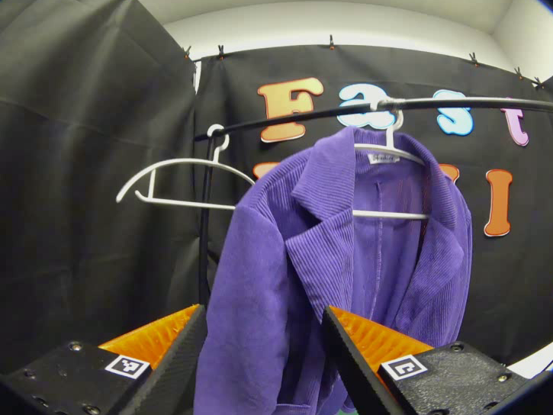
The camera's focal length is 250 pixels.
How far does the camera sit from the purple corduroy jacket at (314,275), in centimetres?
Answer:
The depth is 22.2 cm.
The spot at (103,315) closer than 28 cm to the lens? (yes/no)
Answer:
No
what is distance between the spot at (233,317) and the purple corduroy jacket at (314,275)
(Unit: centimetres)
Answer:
About 10.1 cm, straight-line.
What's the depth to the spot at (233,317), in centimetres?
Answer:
Estimated at 23.2 cm.
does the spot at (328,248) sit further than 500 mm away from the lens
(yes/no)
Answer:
No
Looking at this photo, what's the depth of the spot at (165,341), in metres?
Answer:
Roughly 0.093 m from the viewpoint.
